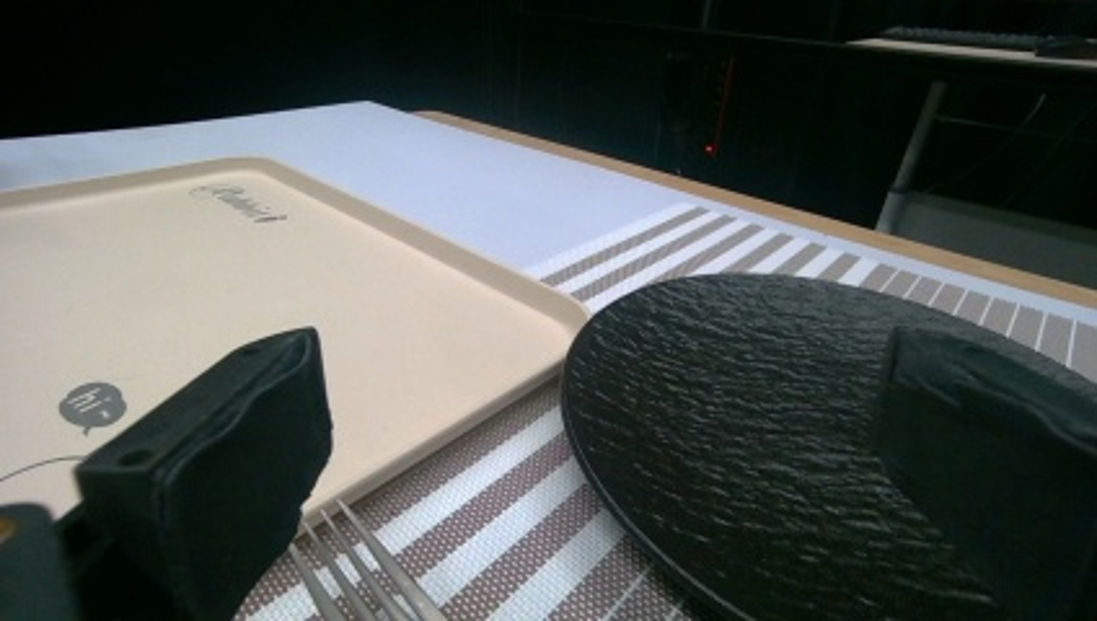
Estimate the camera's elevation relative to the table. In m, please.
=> 0.142 m
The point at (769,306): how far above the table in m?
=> 0.017 m
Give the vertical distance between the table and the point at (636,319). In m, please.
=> 0.018 m
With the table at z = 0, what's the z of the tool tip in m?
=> 0.082 m
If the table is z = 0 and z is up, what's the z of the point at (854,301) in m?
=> 0.022 m
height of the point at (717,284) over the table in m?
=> 0.021 m
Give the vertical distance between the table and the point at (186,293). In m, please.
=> 0.000 m
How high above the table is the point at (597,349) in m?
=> 0.019 m
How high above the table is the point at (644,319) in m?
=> 0.018 m
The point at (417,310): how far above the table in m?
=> 0.000 m
